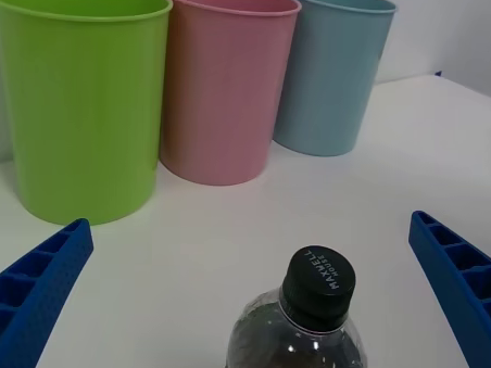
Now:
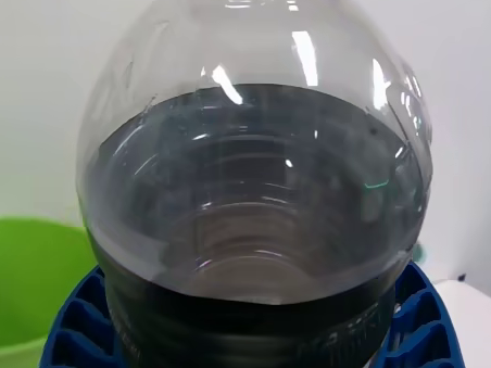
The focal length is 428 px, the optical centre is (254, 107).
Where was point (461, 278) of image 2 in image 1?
[437, 74]
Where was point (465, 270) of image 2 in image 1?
[441, 68]
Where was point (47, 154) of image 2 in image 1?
out of view
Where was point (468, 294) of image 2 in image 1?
[441, 81]
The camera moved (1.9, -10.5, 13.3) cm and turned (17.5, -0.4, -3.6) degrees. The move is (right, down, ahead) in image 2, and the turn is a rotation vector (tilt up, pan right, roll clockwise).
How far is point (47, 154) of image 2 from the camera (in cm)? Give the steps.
In image 1: out of view, so can't triangulate
Depth ≈ 37.9 cm
